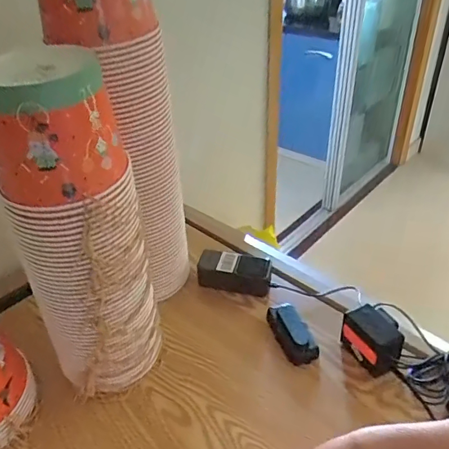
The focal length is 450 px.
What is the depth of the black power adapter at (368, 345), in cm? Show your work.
Endpoints: (345, 312), (396, 364)
True size ≈ 10.8 cm
Size in pixels = √((396 − 345)² + (364 − 312)²) = 73 px
Distance from the camera = focal length × true size / size in pixels = 450 × 10.8 / 73 = 66.6 cm
